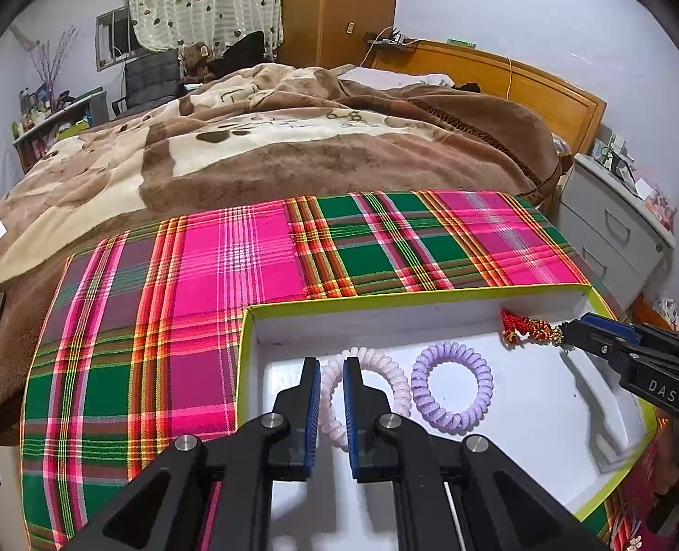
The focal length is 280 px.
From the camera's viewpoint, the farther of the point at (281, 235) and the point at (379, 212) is the point at (379, 212).
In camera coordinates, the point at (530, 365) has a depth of 6 in.
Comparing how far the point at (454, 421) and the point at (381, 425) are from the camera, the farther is the point at (454, 421).
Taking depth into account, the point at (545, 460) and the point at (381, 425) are 5 in apart.
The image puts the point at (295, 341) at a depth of 6 in.
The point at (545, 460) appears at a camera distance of 4 in.
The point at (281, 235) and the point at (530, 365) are 9 in apart.
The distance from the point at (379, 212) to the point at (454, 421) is 8 in.
